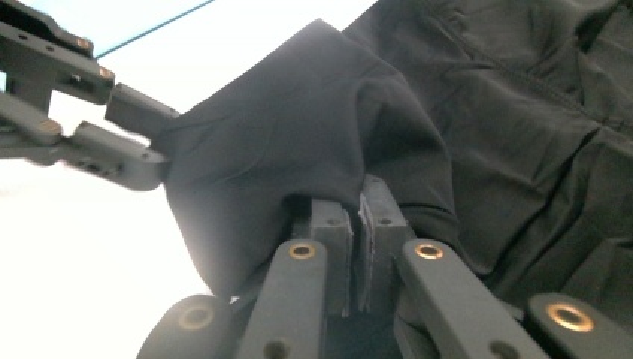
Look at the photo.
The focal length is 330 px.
> depth from camera for the fabric at (x=299, y=118)
a. 0.043 m
b. 0.112 m
c. 0.069 m
b
> the depth at the spot at pixel (x=176, y=44)?
a. 0.149 m
b. 0.262 m
b
> distance from the spot at pixel (x=188, y=39) to the fabric at (x=299, y=118)?
a. 0.114 m
b. 0.203 m
b
